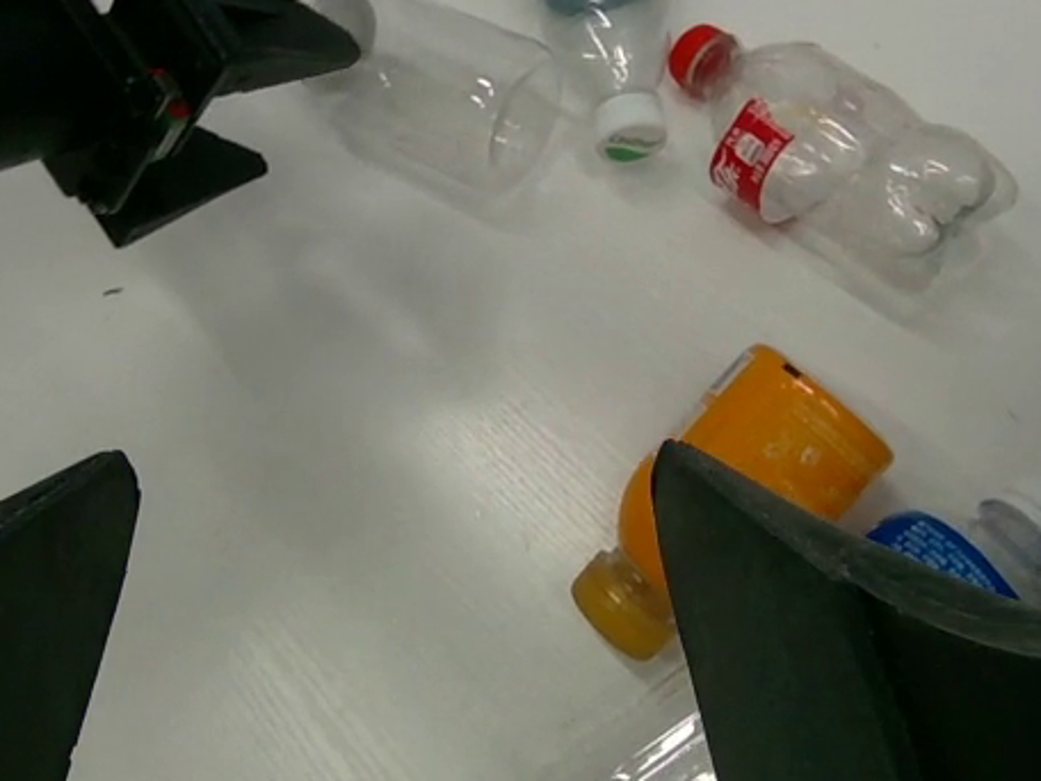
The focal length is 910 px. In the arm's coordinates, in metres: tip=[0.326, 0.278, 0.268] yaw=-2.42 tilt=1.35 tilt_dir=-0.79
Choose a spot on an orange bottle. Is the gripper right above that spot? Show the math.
Orange bottle: pixel (791, 437)
Spot straight below the gripper: (575, 661)
Gap right in the image ≈ 0.085 m
Gap up in the image ≈ 0.057 m
Image right, in the arm's axes = (cos(yaw), sin(yaw)) = (cos(-2.42), sin(-2.42)) = (-0.751, -0.661)
Image up, in the arm's axes = (-sin(yaw), cos(yaw)) = (0.661, -0.751)
Move = gap right * image right + gap up * image up = 0.085 * (-0.751, -0.661) + 0.057 * (0.661, -0.751) = (-0.026, -0.099) m
Target = tip + move = (0.326, 0.278) + (-0.026, -0.099) = (0.300, 0.179) m
Length of the move = sqrt((-0.026)^2 + (-0.099)^2) = 0.102 m
Lined up (within 0.02 m)? 0.102 >= 0.02, so no
